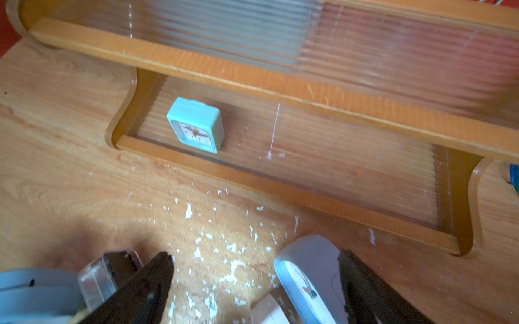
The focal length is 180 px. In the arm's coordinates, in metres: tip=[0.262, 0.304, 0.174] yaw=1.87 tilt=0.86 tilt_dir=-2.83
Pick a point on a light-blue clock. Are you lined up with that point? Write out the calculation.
Light-blue clock: at (306, 277)
Where the gripper would land if lowered straight down: (256, 248)
Gap right in the image ≈ 0.044 m
Gap up in the image ≈ -0.018 m
Image right, in the arm's axes = (cos(yaw), sin(yaw)) = (cos(1.87), sin(1.87)) = (-0.295, 0.956)
Image up, in the arm's axes = (-sin(yaw), cos(yaw)) = (-0.956, -0.295)
Move = gap right * image right + gap up * image up = 0.044 * (-0.295, 0.956) + (-0.018) * (-0.956, -0.295) = (0.004, 0.047) m
Goal = tip + move = (0.262, 0.304) + (0.004, 0.047) = (0.266, 0.351) m
Distance to move = sqrt(0.004^2 + 0.047^2) = 0.047 m
Lined up (within 0.02 m)? 0.047 >= 0.02, so no
